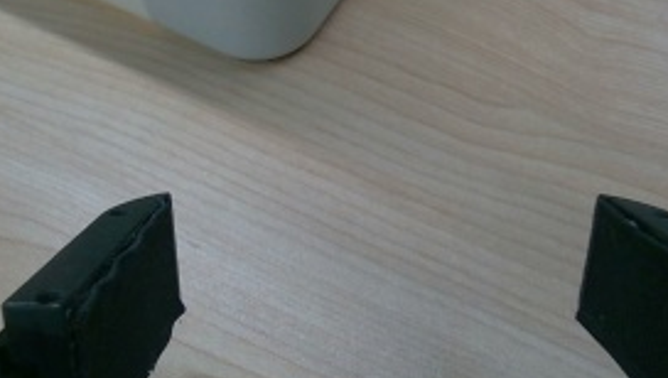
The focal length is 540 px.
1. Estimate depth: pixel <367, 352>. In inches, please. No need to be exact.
Close to 6 in.
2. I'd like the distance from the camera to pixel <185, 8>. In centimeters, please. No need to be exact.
18 cm, roughly.
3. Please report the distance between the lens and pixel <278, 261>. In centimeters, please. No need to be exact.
The camera is 16 cm from pixel <278, 261>.
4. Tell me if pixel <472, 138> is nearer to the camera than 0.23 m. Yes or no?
yes
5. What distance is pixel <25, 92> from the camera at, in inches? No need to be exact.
Somewhere near 8 in.
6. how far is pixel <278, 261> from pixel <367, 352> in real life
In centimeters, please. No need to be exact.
About 4 cm, straight-line.
